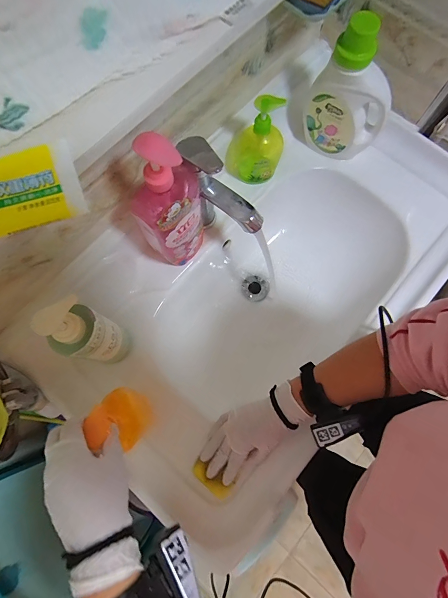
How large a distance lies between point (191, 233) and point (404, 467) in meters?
0.404

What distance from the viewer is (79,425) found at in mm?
343

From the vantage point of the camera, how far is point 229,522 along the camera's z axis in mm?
488

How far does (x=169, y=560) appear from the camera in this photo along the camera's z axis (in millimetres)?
290

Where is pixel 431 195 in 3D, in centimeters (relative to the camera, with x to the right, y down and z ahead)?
(41.9, -20.9, 64.4)

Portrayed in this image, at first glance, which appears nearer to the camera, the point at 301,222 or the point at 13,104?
the point at 13,104

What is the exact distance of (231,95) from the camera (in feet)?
1.774

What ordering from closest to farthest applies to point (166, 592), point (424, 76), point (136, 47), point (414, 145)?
1. point (136, 47)
2. point (166, 592)
3. point (424, 76)
4. point (414, 145)

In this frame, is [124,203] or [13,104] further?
[124,203]

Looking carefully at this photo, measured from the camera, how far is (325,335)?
2.423 ft

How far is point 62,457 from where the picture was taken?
1.001 ft

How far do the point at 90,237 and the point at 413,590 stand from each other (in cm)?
54.2

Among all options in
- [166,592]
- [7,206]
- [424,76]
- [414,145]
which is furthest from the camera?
[414,145]

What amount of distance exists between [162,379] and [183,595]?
1.143ft

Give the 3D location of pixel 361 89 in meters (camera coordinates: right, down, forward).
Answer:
(0.220, -0.336, 0.512)

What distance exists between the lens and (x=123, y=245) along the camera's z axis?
0.547 m

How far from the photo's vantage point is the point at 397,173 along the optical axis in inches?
26.08

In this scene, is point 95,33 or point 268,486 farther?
point 268,486

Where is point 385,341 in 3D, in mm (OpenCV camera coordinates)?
(196, 51, 387)

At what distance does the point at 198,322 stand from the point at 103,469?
0.389m

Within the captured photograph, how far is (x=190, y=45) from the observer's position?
0.839 feet

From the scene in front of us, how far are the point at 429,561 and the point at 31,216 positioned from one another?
0.399 metres

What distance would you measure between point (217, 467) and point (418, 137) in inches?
28.04
